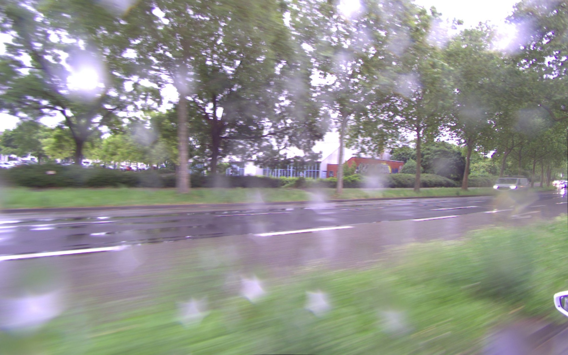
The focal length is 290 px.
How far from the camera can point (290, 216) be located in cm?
999

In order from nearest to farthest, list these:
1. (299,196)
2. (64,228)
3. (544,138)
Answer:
1. (64,228)
2. (299,196)
3. (544,138)

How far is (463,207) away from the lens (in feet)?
47.9

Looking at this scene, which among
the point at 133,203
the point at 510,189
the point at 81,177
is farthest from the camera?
the point at 510,189

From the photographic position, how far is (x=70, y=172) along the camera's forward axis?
759 inches

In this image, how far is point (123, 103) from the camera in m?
25.1

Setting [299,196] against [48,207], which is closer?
[48,207]

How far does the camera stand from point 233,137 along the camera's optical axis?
90.6 ft

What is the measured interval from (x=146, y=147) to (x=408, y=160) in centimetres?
3861

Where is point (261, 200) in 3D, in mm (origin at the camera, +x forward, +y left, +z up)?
(15681, 1324, -1073)

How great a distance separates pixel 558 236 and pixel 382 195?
1539cm

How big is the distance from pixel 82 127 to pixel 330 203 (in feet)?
72.9

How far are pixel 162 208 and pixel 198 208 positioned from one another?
8.52 ft

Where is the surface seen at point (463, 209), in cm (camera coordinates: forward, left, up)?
(1333, -811, -132)

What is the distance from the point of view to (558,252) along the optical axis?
4841 mm

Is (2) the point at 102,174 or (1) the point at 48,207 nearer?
(1) the point at 48,207

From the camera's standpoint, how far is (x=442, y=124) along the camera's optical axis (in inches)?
1326

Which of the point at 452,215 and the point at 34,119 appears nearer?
the point at 452,215

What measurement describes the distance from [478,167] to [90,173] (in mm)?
70991

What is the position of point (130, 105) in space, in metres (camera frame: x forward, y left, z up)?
(26.35, 14.05, 6.49)

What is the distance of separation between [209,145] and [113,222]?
1982cm

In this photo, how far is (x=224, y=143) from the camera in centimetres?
3301

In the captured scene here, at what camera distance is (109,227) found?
294 inches
